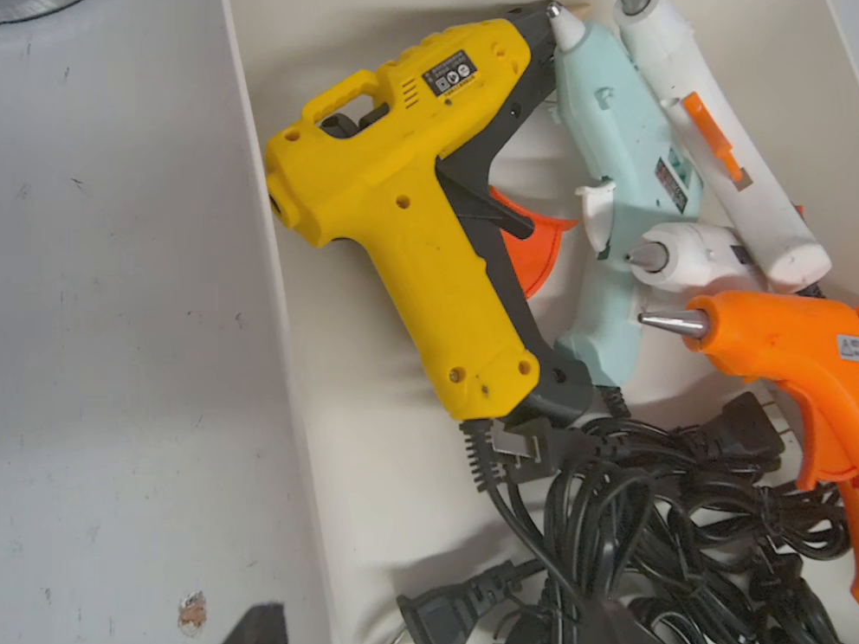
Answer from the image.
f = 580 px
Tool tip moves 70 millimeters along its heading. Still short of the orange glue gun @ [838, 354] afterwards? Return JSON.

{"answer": true}

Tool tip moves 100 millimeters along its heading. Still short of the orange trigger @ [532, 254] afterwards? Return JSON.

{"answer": true}

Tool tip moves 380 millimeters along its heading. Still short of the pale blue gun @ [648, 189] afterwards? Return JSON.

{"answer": false}

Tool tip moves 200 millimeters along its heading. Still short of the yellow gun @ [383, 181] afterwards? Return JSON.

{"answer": false}

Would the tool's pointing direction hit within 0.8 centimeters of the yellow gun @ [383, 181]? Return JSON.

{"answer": false}

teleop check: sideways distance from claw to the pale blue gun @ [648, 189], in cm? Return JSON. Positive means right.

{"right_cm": 11.3}

